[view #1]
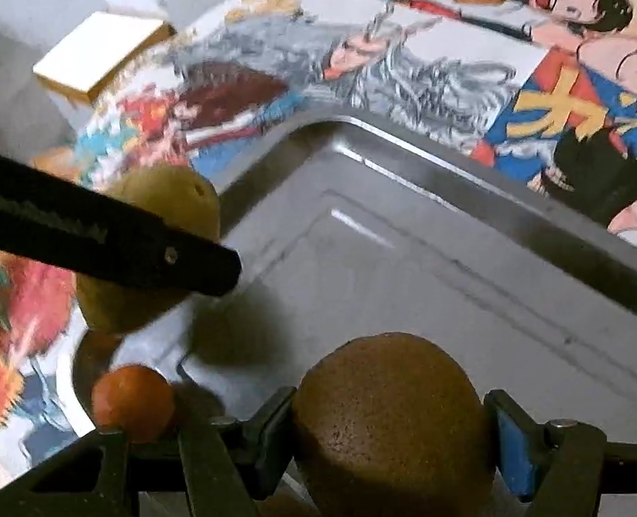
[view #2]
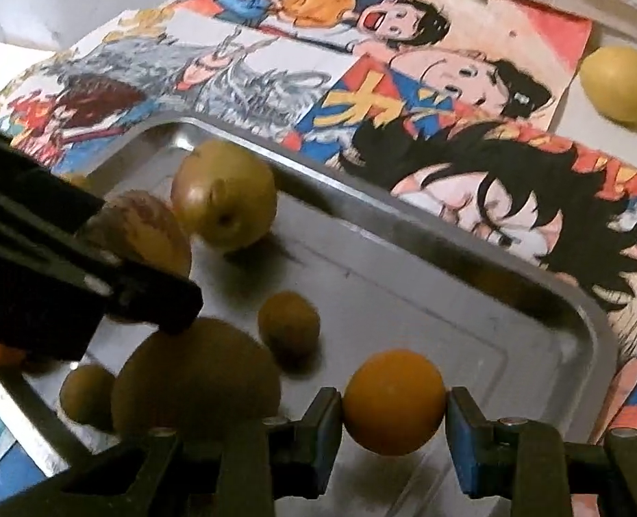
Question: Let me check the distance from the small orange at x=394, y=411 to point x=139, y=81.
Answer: Roughly 327 mm.

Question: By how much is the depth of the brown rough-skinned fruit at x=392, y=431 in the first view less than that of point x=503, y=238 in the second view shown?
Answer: 149 mm.

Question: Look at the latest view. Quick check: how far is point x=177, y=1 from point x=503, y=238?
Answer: Roughly 405 mm.

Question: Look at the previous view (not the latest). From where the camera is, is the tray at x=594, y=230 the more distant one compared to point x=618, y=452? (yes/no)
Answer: Yes.

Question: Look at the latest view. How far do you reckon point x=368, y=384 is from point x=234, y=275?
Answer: Roughly 125 mm.

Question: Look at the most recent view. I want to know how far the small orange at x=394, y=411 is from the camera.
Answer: Roughly 137 mm.

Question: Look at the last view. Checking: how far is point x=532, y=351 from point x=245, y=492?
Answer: Roughly 179 mm.

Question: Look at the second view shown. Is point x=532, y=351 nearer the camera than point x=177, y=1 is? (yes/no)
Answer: Yes.

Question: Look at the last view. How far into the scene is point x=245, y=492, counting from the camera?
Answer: Roughly 71 mm.

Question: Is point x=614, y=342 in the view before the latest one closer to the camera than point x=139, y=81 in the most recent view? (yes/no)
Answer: Yes.

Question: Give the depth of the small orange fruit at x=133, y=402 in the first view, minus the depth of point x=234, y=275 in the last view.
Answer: -66 mm.

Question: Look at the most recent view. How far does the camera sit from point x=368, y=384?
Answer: Roughly 142 mm.

